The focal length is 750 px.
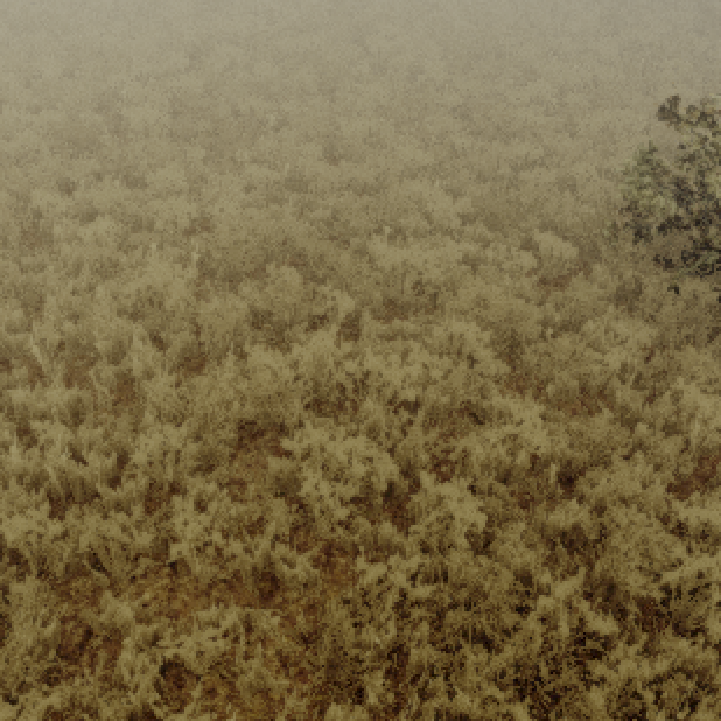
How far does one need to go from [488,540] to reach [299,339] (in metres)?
2.58

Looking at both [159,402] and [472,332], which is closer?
[159,402]

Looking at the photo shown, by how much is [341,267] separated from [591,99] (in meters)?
8.21

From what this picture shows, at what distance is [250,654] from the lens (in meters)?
5.31

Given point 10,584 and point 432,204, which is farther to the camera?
point 432,204

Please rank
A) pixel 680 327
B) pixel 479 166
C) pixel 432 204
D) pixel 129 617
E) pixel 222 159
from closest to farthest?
pixel 129 617 → pixel 680 327 → pixel 432 204 → pixel 222 159 → pixel 479 166

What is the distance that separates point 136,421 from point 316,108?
6816mm

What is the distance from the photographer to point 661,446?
6721mm

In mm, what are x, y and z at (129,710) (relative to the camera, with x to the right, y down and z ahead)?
(-1378, 2013, 4706)

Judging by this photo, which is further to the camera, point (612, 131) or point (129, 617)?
point (612, 131)

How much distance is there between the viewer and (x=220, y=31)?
1459 centimetres

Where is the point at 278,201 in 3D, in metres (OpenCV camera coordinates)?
(-1.15, -2.25, 10.12)

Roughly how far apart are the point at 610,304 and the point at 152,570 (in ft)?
18.8

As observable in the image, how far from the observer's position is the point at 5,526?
18.0ft

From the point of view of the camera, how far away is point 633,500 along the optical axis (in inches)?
253

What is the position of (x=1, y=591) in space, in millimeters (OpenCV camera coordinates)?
(-2431, 1510, 5196)

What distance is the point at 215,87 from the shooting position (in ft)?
40.2

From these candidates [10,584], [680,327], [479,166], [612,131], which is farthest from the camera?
[612,131]

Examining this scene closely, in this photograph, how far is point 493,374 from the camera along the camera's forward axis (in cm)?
730

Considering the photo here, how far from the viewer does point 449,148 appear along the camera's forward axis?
11.0 m

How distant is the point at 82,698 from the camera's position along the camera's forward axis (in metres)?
4.85

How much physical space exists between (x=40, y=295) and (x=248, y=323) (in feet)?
7.75

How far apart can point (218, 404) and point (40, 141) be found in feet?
19.2
